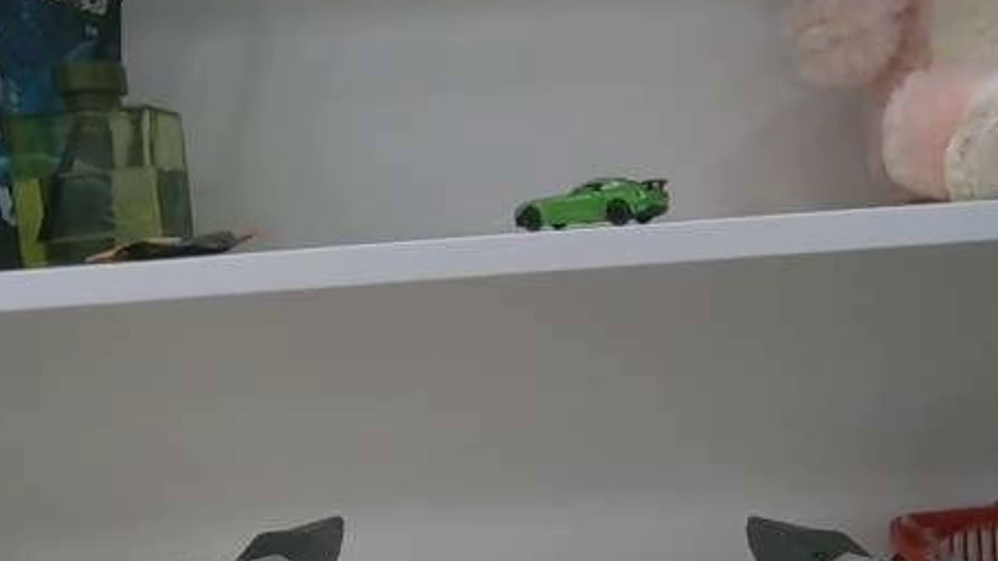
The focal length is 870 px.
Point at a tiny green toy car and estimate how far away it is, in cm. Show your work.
Pixel: (614, 201)
Endpoints: (519, 208), (668, 198)
Apparent size = √((668 − 519)² + (208 − 198)²) = 149 px
Actual size ≈ 7.8 cm
Distance from the camera = focal length × actual size ÷ apparent size = 870 × 7.8 ÷ 149 = 45.5 cm
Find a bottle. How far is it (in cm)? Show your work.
Pixel: (100, 185)
Endpoints: (11, 172), (183, 147)
Apparent size = √((183 − 11)² + (172 − 147)²) = 174 px
Actual size ≈ 9.8 cm
Distance from the camera = focal length × actual size ÷ apparent size = 870 × 9.8 ÷ 174 = 49.0 cm
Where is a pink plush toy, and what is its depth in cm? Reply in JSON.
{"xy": [979, 16], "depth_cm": 48.2}
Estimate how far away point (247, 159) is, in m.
0.629
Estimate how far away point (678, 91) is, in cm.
61.6
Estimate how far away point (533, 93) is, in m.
0.619
